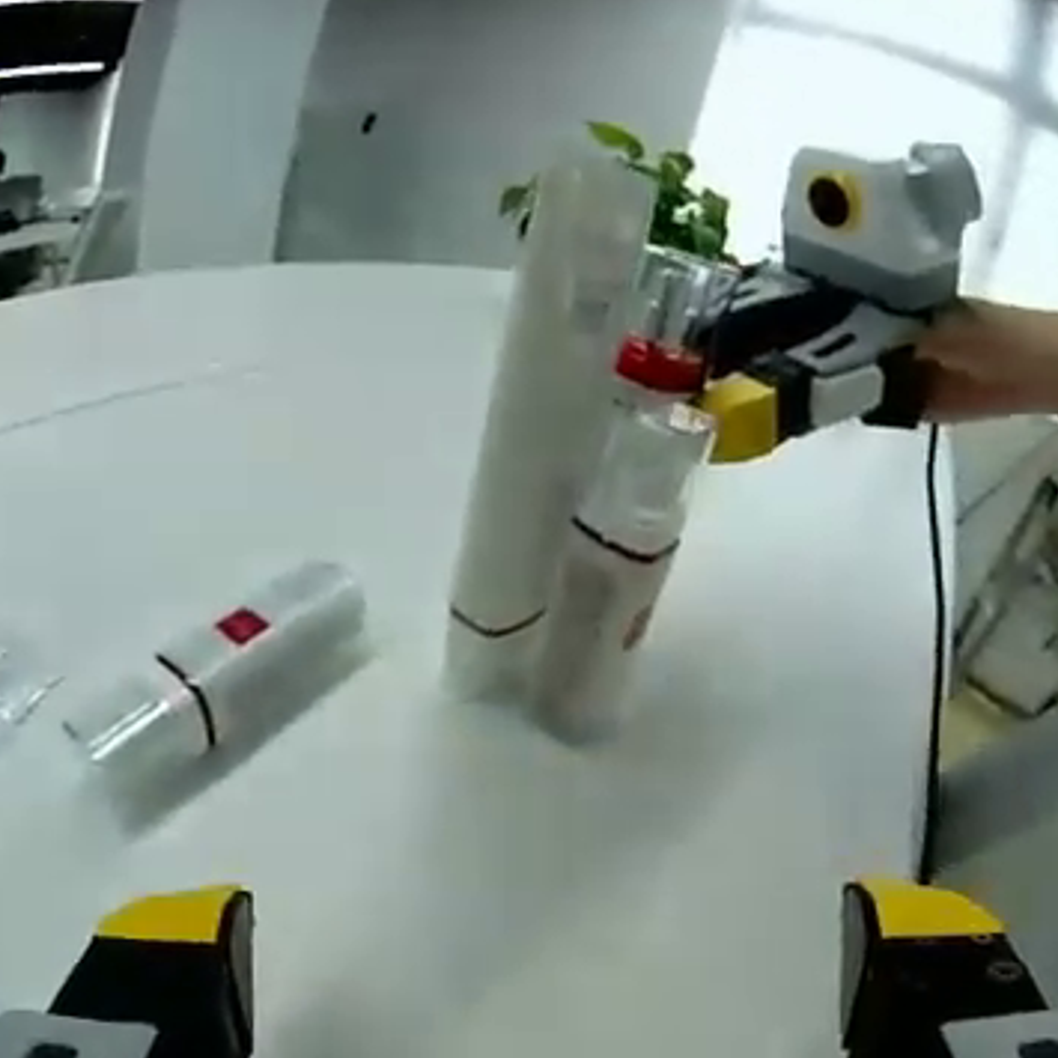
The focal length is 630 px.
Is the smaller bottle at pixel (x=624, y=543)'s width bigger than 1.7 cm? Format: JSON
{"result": true}
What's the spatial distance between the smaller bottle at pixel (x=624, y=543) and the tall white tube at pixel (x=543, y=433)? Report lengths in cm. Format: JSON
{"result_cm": 3.9}
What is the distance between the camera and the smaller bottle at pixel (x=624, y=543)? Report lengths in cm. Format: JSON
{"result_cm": 18.2}
